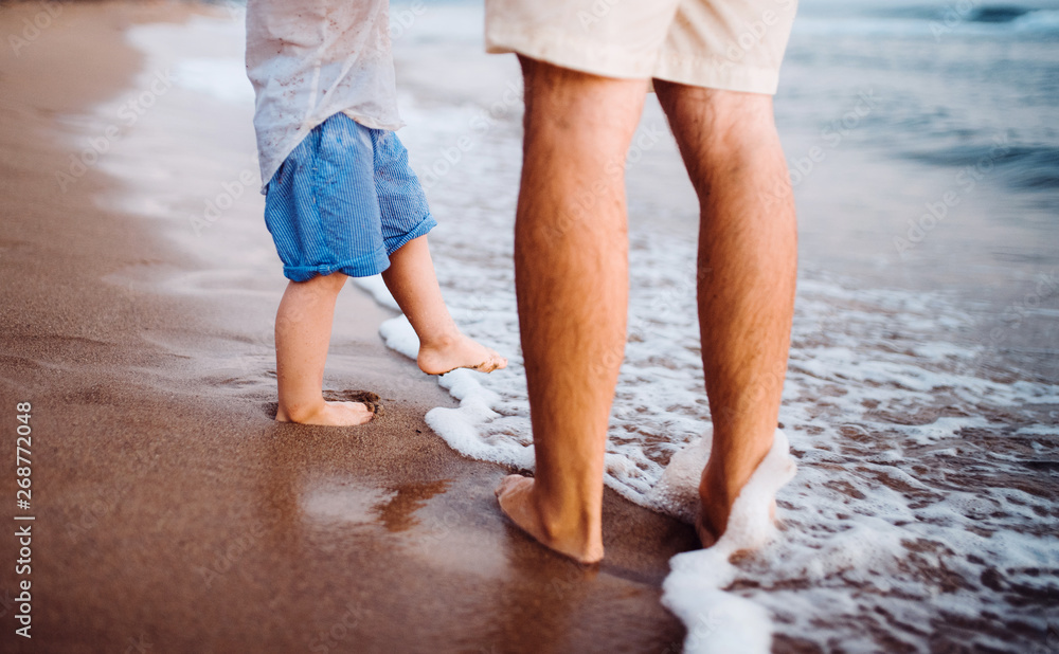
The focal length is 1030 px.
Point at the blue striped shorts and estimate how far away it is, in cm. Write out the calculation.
Location: (343, 202)
Opposite edges: (284, 261), (402, 145)
Span in the image = sqrt((402 - 284)**2 + (261 - 145)**2) = 165 px
Actual span ~ 20.0 cm
Distance from the camera = focal length * actual span / span in the image = 1030 * 20.0 / 165 = 124.8 cm
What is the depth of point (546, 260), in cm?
97.3
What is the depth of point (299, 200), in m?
1.23
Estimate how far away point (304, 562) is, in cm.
98.6
